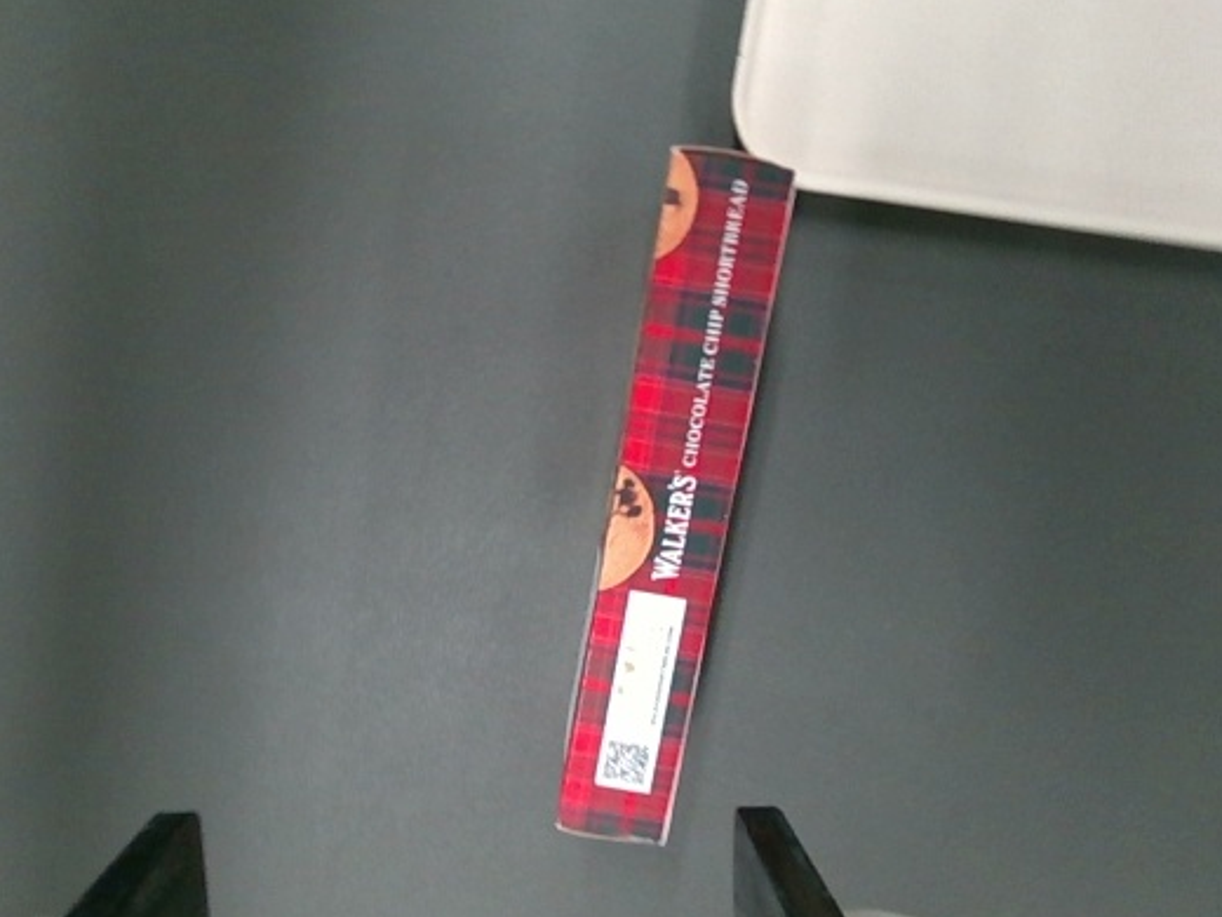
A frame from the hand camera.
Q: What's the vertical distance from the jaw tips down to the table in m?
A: Approx. 0.237 m
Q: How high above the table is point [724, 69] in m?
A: Approx. 0.000 m
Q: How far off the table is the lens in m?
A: Approx. 0.390 m
